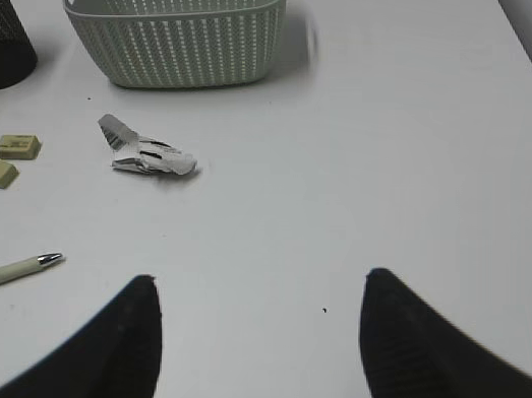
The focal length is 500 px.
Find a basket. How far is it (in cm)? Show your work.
Location: (153, 32)
Edge pixels: (77, 34), (280, 34)
Size in pixels = 280 − 77 = 203 px
Physical size ≈ 18.6 cm
Depth = focal length × physical size / size in pixels = 500 × 18.6 / 203 = 45.8 cm
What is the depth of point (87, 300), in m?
0.374
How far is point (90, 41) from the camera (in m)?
0.463
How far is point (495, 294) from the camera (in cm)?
36.2
